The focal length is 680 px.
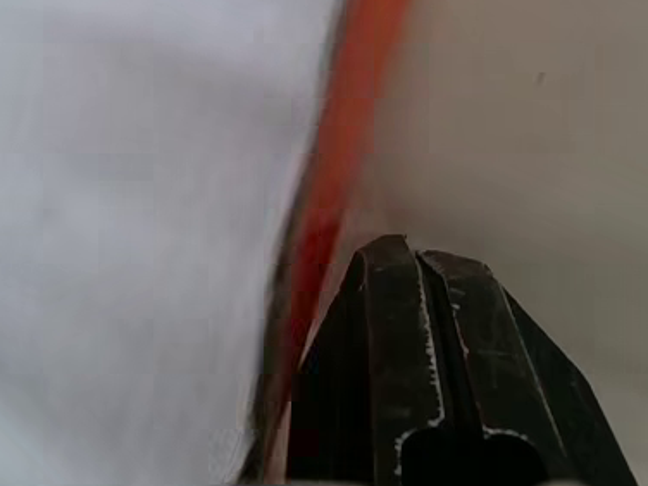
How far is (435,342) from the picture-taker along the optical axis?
0.229 feet

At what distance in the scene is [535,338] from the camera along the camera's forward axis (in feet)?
0.238

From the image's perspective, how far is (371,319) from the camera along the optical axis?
0.238 feet

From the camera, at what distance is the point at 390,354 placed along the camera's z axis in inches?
2.67

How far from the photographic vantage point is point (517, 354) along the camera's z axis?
6.8cm

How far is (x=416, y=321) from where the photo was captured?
0.235 ft

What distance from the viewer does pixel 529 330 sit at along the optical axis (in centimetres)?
7.4

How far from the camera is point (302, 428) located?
0.222ft

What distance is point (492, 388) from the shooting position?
6.4 cm
